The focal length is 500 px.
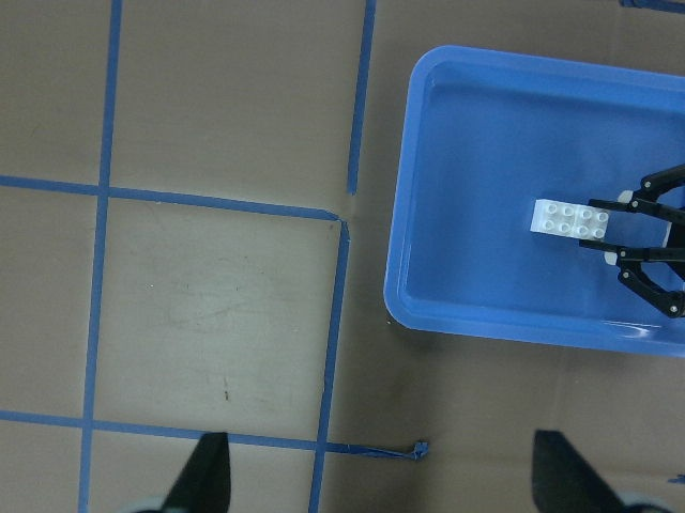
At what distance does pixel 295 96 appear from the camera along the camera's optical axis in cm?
48.8

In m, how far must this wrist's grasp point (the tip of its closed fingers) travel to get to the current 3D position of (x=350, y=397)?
0.367

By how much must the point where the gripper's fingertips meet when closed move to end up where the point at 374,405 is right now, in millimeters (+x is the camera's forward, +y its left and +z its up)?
(357, -16, -99)

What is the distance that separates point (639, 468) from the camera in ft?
1.734

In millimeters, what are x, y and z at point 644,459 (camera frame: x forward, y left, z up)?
(527, -319, -218)

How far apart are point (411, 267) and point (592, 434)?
10.42 inches

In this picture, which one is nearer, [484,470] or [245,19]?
[245,19]

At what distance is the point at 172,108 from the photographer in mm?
488

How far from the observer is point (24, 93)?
1.586 ft

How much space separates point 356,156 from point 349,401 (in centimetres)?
25.3

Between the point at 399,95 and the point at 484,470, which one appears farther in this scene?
the point at 484,470

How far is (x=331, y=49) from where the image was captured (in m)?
0.485

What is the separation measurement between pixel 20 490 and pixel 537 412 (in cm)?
55.3

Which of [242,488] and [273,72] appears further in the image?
[242,488]

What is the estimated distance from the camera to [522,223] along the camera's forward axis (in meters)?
0.501

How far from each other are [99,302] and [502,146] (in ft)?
1.432

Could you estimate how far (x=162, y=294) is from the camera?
50.4 centimetres

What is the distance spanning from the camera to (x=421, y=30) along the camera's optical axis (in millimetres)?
484

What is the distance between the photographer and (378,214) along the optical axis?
1.640ft

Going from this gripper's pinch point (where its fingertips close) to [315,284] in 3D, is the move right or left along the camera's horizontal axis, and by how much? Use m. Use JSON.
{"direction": "left", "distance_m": 0.044}

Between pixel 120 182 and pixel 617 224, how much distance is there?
1.647 ft

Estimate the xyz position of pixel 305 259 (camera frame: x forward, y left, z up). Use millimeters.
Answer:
(503, 42, -4)

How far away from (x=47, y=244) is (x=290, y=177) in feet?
0.832

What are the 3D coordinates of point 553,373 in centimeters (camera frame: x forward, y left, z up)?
(51.7, -21.6, -12.3)

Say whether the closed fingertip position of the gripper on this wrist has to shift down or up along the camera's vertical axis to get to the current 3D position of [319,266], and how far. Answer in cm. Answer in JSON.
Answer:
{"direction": "up", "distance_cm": 4.7}
